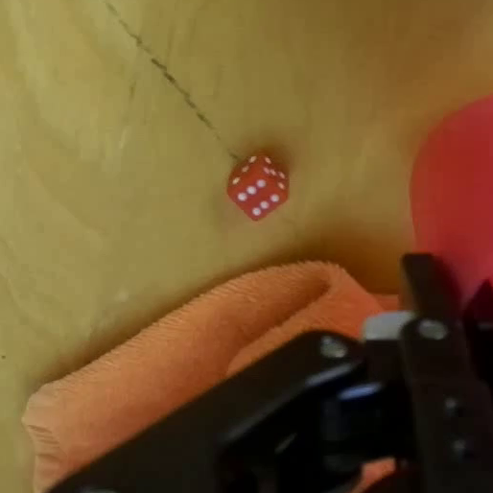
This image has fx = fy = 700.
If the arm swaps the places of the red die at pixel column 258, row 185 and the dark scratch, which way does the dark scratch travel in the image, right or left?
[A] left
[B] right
[B]
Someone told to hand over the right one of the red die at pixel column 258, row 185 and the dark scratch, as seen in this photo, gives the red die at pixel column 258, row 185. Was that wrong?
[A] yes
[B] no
[B]
